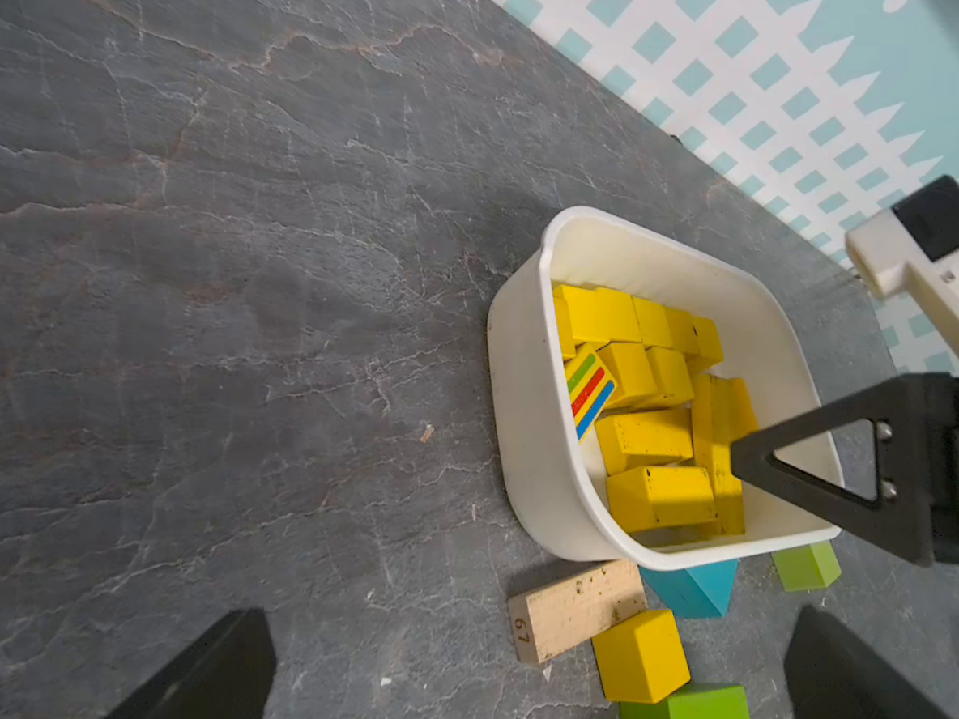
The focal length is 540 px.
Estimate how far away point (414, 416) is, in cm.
24.2
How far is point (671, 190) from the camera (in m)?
0.50
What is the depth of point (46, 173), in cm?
18.6
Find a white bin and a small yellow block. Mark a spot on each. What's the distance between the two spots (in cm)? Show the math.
White bin: at (594, 251), depth ≈ 30.2 cm
Small yellow block: at (643, 669), depth ≈ 23.6 cm
Gap across the image ≈ 18.1 cm
Depth gap = 30.2 − 23.6 = 6.6 cm
Distance = √(gap across the image² + depth gap²) = √(18.1² + 6.6²) = 19.3 cm
